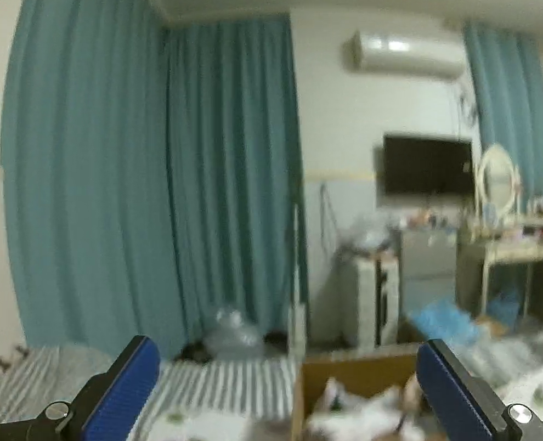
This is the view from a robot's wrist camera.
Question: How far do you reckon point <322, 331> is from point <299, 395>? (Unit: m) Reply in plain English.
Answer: In the real scene, point <322, 331> and point <299, 395> are separated by 1.95 m, point to point.

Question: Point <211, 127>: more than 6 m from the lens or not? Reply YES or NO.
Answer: NO.

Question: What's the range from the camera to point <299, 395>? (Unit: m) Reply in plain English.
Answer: Looking through the camera, point <299, 395> is about 0.41 m away.

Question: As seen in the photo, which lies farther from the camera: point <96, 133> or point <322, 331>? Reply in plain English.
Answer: When point <96, 133> and point <322, 331> are compared by camera distance, the farther is point <322, 331>.

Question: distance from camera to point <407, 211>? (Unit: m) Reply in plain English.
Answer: Point <407, 211> sits 2.21 m from the camera.

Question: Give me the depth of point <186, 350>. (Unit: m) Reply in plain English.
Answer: Looking through the camera, point <186, 350> is about 2.08 m away.

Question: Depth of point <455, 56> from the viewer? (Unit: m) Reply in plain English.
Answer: Point <455, 56> lies at roughly 2.02 m from the camera.

